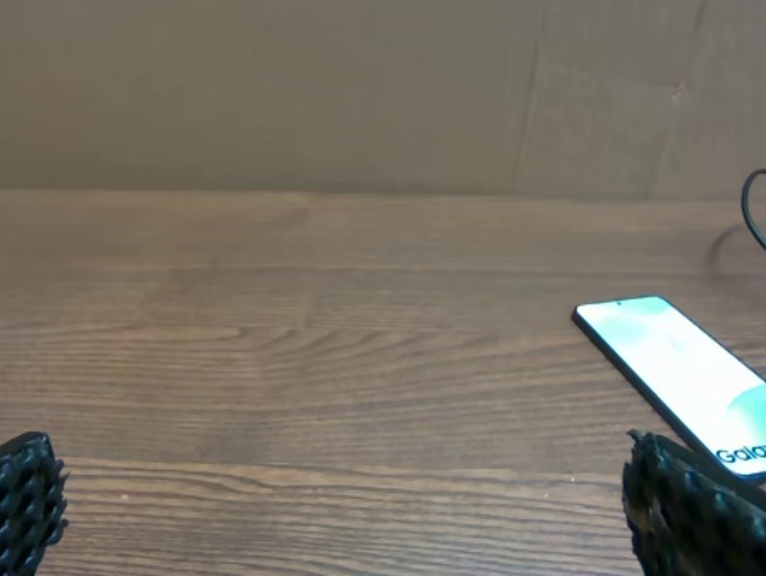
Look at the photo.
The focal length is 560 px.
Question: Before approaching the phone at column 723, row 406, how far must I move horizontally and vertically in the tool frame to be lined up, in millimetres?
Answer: Right by 232 millimeters / down by 143 millimeters

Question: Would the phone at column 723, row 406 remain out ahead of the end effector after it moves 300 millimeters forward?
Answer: Nope

